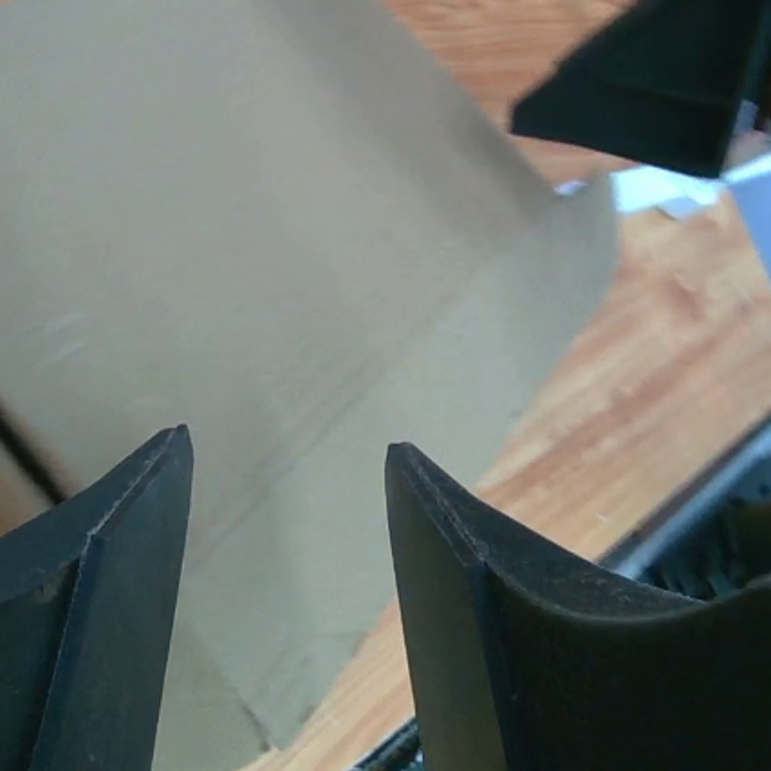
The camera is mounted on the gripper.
In this image, the depth of the paper box near x=188, y=195 is roughly 236 mm.
Laterally, the paper box near x=188, y=195 lies away from the gripper tips by 35 mm left.
